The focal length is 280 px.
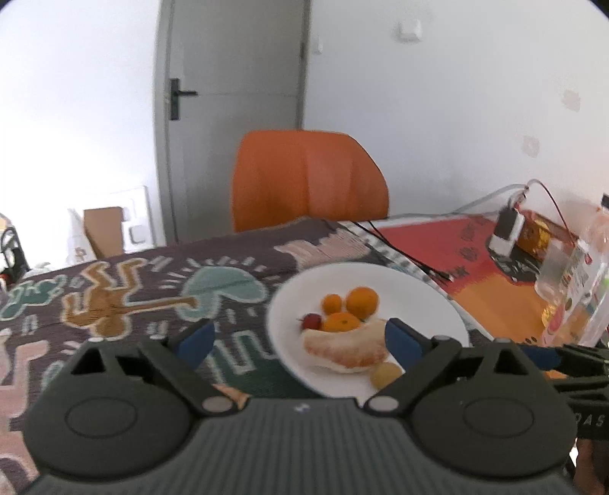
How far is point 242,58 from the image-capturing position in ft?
4.250

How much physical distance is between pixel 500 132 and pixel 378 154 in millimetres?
585

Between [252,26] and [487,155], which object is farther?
[252,26]

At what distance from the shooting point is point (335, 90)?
1.297 m

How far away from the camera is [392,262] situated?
41.4 centimetres

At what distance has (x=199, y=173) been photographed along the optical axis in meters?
1.514

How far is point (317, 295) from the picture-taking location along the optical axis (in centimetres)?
31.9

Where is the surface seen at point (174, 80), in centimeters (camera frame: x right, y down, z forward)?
(-67.1, -92.5, 119.1)

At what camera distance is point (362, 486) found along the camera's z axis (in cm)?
3.5

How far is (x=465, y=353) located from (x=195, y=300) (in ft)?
1.004

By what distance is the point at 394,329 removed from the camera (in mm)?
126

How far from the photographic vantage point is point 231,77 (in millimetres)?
1327

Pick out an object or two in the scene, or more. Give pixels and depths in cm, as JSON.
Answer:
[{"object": "patterned tablecloth", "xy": [114, 289], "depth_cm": 32.2}, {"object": "small red fruit", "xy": [311, 321], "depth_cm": 27.9}, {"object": "orange chair", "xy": [308, 179], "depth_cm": 79.2}]

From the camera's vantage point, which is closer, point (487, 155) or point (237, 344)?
point (237, 344)

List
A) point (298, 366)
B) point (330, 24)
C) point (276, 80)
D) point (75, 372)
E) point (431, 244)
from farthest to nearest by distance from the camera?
point (276, 80)
point (330, 24)
point (431, 244)
point (298, 366)
point (75, 372)

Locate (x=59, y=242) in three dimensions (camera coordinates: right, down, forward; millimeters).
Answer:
(-1262, -61, 1079)

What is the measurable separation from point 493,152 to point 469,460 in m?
0.921

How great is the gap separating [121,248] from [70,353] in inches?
56.03
